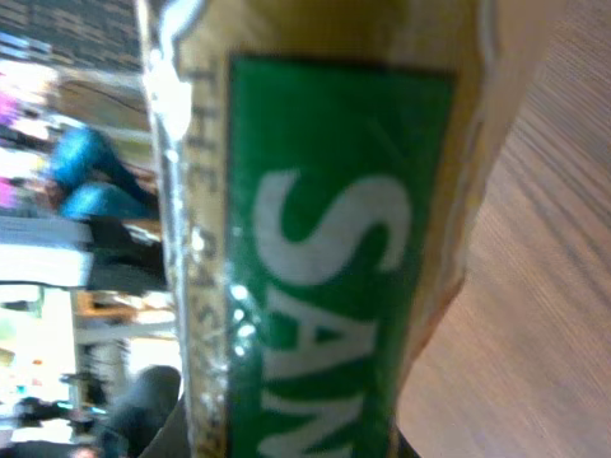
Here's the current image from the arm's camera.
far object the spot at x=420, y=403 vs the spot at x=607, y=246: the spot at x=420, y=403
the spot at x=546, y=130 z distance from camera: 229 millimeters
the spot at x=35, y=36 depth estimate: 382 millimeters
larger camera distance the spot at x=519, y=300 or the spot at x=73, y=60: the spot at x=73, y=60
est. distance the spot at x=546, y=130 to the spot at x=35, y=36: 443 millimeters
